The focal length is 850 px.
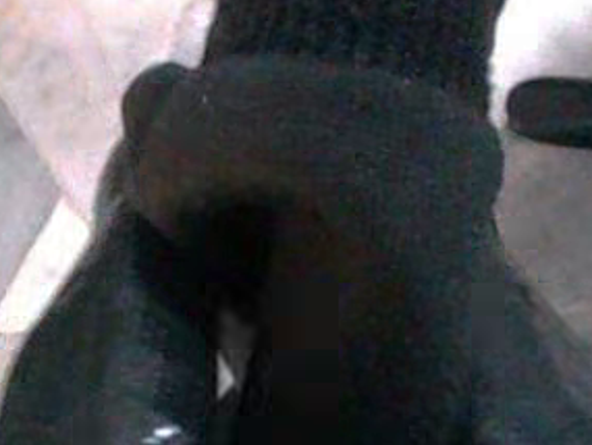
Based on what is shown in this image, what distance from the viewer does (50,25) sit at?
904 millimetres

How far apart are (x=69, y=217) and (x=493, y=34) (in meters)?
0.83

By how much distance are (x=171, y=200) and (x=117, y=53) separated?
2.814 feet

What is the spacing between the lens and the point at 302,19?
64mm

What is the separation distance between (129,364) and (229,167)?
0.053 feet

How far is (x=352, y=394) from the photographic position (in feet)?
0.20

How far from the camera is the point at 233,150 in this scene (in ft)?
0.21

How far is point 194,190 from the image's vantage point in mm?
66

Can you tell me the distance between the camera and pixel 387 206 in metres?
0.06

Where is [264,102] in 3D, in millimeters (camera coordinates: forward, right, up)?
(62, -2, 9)

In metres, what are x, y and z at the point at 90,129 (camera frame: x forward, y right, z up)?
(0.876, -0.219, 0.097)

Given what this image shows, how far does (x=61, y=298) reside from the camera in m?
0.07

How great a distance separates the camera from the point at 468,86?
0.07 metres

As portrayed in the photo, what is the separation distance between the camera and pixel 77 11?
2.960 ft

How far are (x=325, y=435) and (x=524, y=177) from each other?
765 millimetres

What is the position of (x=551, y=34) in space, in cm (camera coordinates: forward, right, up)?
(82.1, 24.4, 18.1)

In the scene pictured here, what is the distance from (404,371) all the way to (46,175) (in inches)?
33.90
